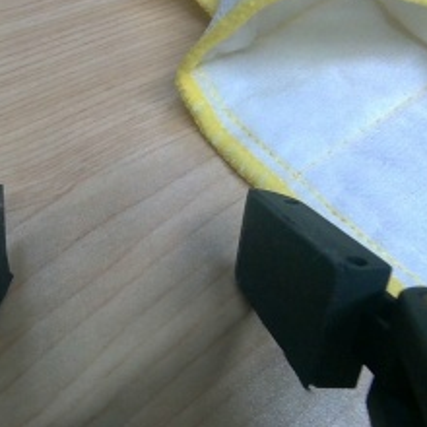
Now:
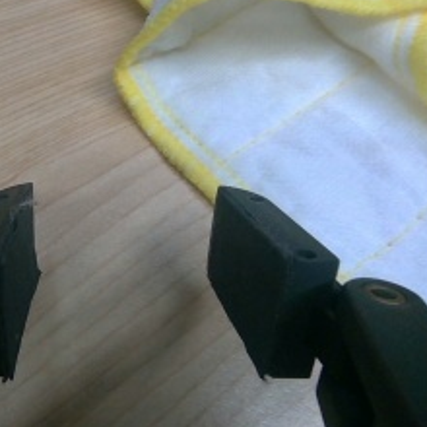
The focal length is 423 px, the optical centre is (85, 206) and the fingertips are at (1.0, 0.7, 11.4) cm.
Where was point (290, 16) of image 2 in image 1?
[363, 15]
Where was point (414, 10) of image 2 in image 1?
out of view
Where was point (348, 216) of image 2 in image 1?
out of view
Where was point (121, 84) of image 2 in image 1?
[184, 88]
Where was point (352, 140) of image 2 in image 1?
out of view
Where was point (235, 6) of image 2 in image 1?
[304, 4]
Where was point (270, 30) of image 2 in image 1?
[342, 30]
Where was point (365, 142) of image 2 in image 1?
out of view
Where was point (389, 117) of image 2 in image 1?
out of view
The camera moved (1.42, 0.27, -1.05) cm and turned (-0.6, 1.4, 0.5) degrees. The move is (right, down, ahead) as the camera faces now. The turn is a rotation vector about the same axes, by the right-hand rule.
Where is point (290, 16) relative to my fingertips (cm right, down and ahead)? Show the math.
In image 1: (363, 15)
Lens distortion: small
Corrected for the turn = (363, 15) rotated by (0.6, -1.4, -0.5) degrees = (348, 10)
Parallax in x = 348 − 290 = 58 px
Pixels from centre = 348 − 85 = 263 px
Depth = (focal length × move right − pixels from centre × move ahead) ÷ parallax = (423 × 1.42 − 263 × (-1.05)) ÷ 58 = (600.66 − (-276.15)) ÷ 58 = 876.81 ÷ 58 = 15.1 cm
Right of the camera = (x − centre x) × depth ÷ focal length = (290 − 85) × 15.1 ÷ 423 = 7.3 cm
Down from the camera = (y − centre y) × depth ÷ focal length = (16 − 206) × 15.1 ÷ 423 = -6.8 cm
Offset = (right, down, depth) − fingertips = (7.3, -6.8, 15.1) − (1.0, 0.7, 11.4) = (6.3, -7.5, 3.7) cm
Would closing now pinch that exact spot? no
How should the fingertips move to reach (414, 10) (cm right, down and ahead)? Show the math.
In image 1: out of view, so can't triangulate
Estimated depth ≈ 12.5 cm
Right of the camera = (x − centre x) × depth ÷ focal length = (414 − 85) × 12.5 ÷ 423 = 9.7 cm
Down from the camera = (y − centre y) × depth ÷ focal length = (10 − 206) × 12.5 ÷ 423 = -5.8 cm
Offset = (right, down, depth) − fingertips = (9.7, -5.8, 12.5) − (1.0, 0.7, 11.4) = (8.7, -6.5, 1.1) cm
Would closing now pinch that exact spot? no
